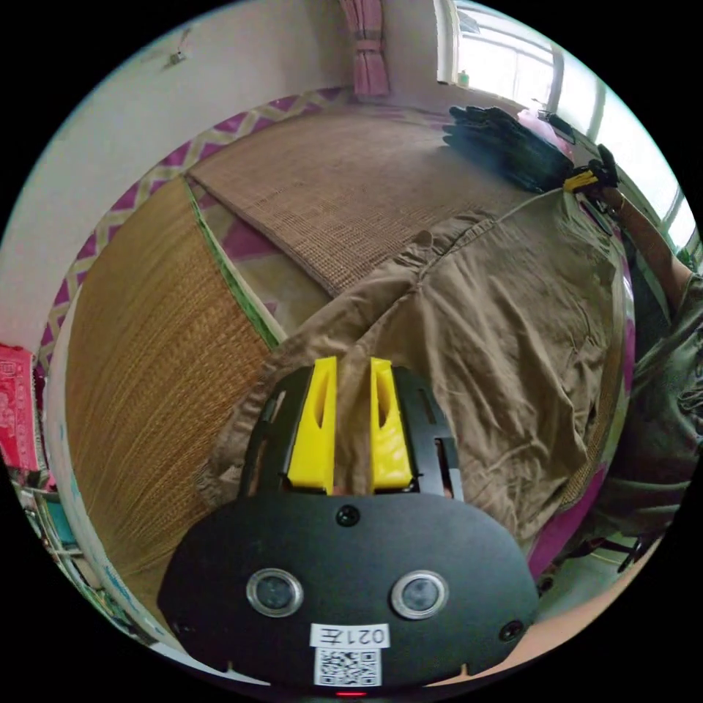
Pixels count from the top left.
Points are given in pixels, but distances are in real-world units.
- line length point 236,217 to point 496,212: 67.3 centimetres.
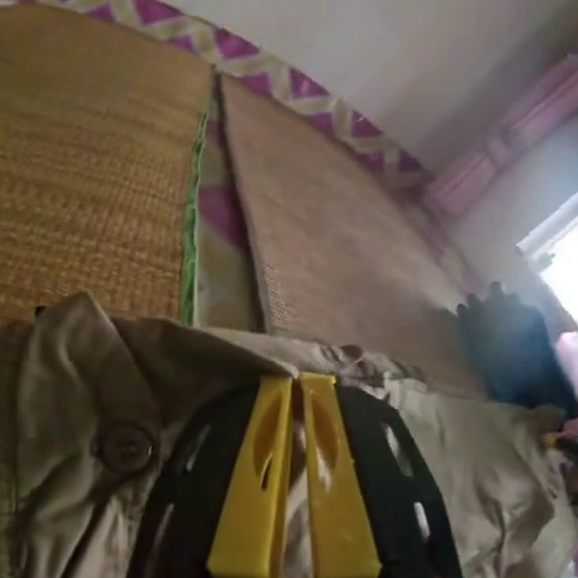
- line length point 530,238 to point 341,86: 119.2 centimetres.
